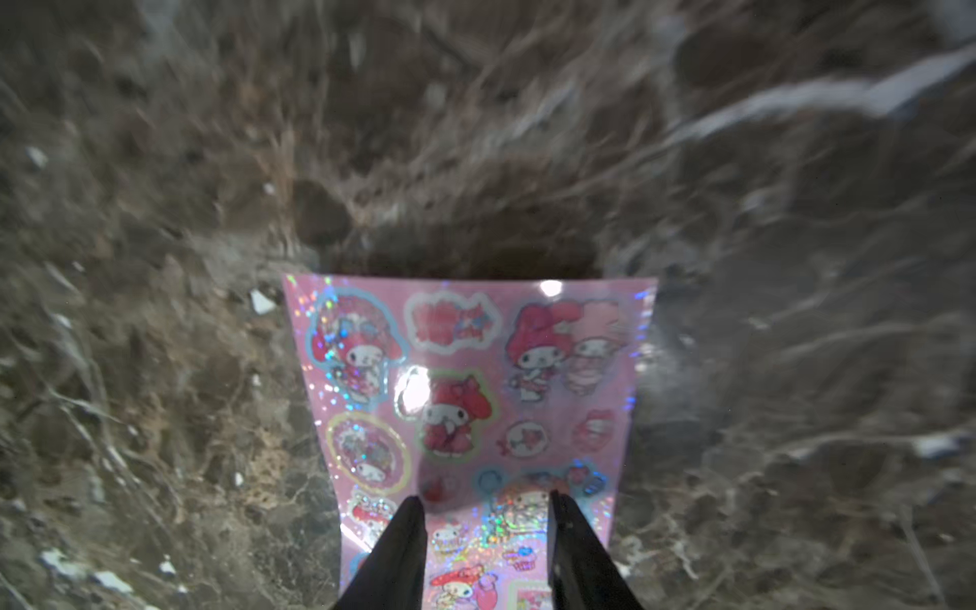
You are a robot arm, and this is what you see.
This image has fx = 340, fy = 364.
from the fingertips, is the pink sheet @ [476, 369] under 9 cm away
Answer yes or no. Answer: yes
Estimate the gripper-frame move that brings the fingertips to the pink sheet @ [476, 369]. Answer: left by 0.2 cm / up by 3.5 cm / forward by 1.2 cm
